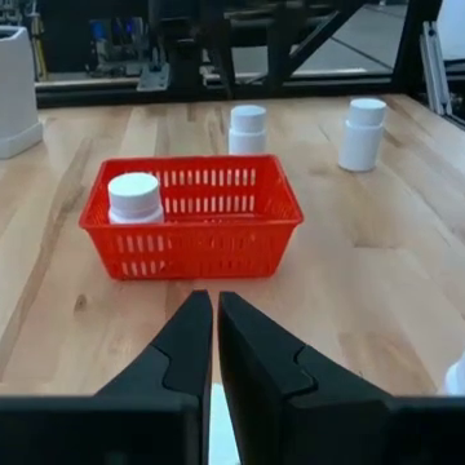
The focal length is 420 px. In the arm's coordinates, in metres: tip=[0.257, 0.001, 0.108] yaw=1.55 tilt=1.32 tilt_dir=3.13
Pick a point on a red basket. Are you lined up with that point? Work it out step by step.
Red basket: pixel (220, 238)
Where the gripper would land if lowered straight down: below the picture
Gap right in the picture ~ 0.017 m
Gap up in the picture ~ 0.165 m
Picture right, in the arm's axes = (cos(yaw), sin(yaw)) = (cos(1.55), sin(1.55)) = (0.021, 1.000)
Picture up, in the arm's axes = (-sin(yaw), cos(yaw)) = (-1.000, 0.021)
Move = gap right * picture right + gap up * picture up = 0.017 * (0.021, 1.000) + 0.165 * (-1.000, 0.021) = (-0.165, 0.020) m
Goal = tip + move = (0.257, 0.001) + (-0.165, 0.020) = (0.092, 0.021) m
Distance to move = sqrt((-0.165)**2 + 0.020**2) = 0.166 m
Lined up (within 0.02 m)? 0.166 >= 0.02, so no
